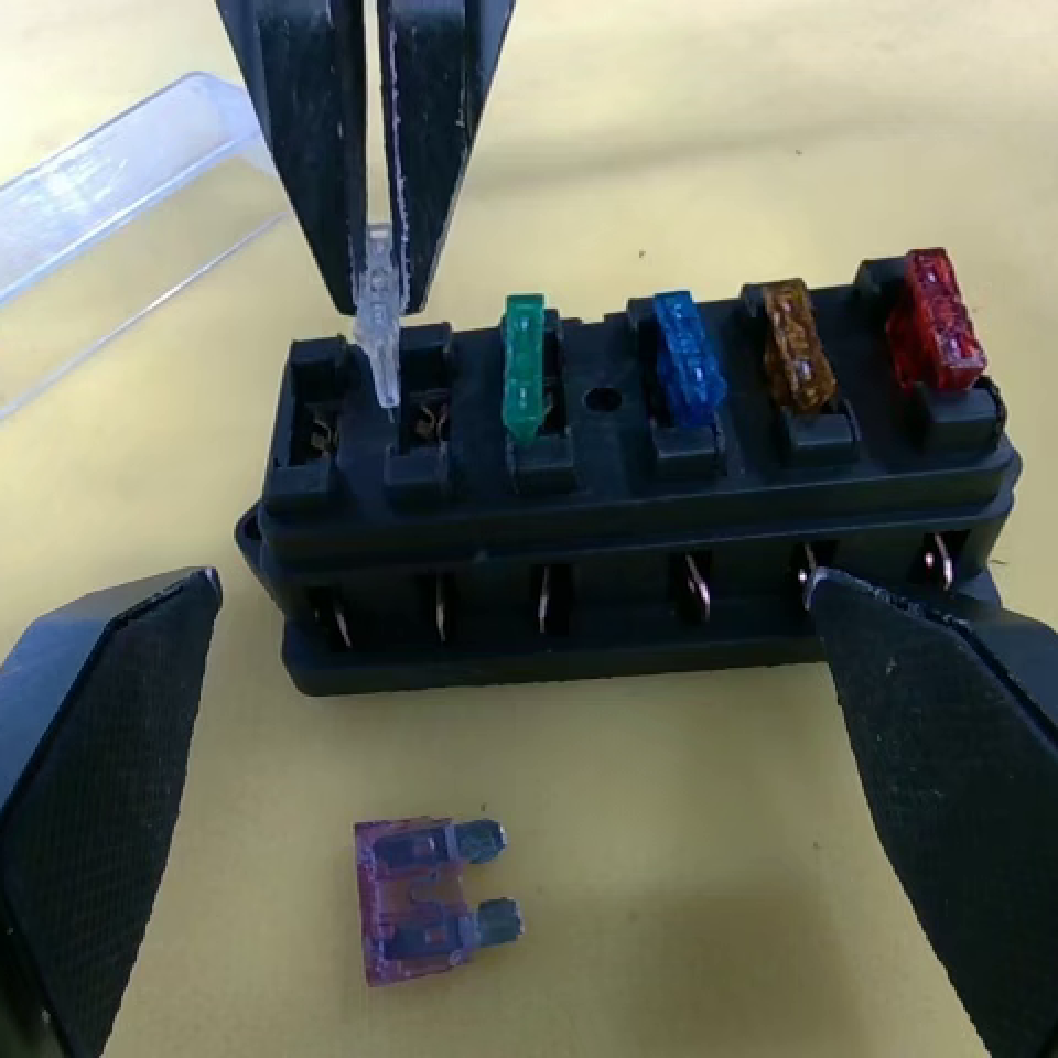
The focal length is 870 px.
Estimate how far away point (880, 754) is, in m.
0.09
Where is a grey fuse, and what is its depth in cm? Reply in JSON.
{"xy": [373, 322], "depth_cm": 10.0}
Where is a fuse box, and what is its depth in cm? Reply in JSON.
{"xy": [635, 519], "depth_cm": 10.6}
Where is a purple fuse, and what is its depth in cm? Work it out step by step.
Pixel: (430, 895)
Opposite edges: (432, 818), (446, 971)
Apparent span = sqrt((446 - 432)^2 + (971 - 818)^2) = 154 px
Actual span ≈ 1.8 cm
Distance from the camera = focal length * actual span / apparent span = 870 * 1.8 / 154 = 10.2 cm
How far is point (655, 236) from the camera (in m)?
0.18
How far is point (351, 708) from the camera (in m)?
0.13
